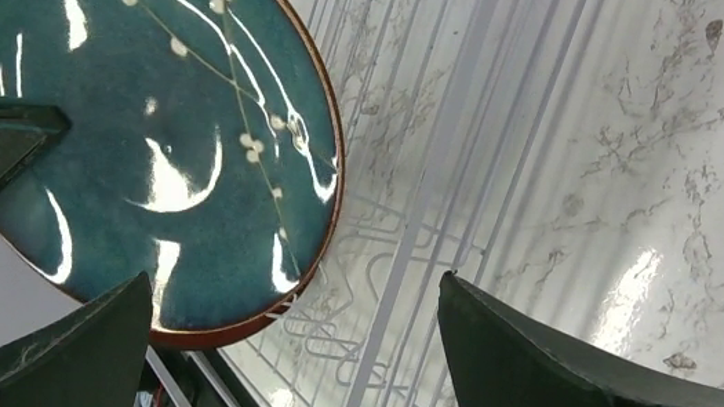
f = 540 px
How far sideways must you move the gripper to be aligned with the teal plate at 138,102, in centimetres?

left by 7.7 centimetres

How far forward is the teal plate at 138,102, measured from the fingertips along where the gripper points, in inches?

5.2 inches

